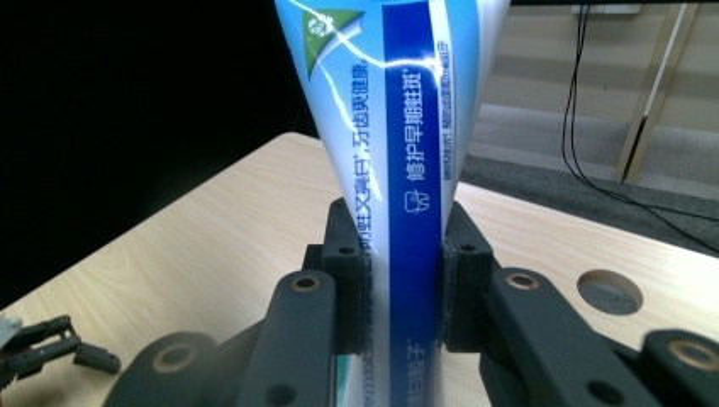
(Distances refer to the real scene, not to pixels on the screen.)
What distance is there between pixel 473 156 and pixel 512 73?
408 millimetres

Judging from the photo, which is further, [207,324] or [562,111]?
[562,111]

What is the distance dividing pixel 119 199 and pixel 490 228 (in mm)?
1026

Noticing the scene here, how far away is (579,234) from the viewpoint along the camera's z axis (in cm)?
37.8

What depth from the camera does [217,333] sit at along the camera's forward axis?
1.208 feet

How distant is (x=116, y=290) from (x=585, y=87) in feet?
4.50

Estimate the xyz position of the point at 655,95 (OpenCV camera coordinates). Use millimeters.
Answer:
(905, -327, 1116)

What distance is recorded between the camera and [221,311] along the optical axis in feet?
1.28

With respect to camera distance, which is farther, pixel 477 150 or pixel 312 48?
pixel 477 150

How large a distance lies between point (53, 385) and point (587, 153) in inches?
64.36

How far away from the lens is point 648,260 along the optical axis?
13.43 inches

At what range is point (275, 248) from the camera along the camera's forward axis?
449 mm

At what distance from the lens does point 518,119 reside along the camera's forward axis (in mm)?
1556

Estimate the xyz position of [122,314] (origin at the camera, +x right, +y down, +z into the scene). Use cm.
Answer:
(-26.6, 12.6, 41.3)

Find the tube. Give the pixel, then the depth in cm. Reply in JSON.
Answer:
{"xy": [399, 134], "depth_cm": 7.7}

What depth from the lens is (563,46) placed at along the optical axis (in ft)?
3.80

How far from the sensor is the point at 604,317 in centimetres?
30.6

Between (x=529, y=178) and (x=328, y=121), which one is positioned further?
(x=529, y=178)
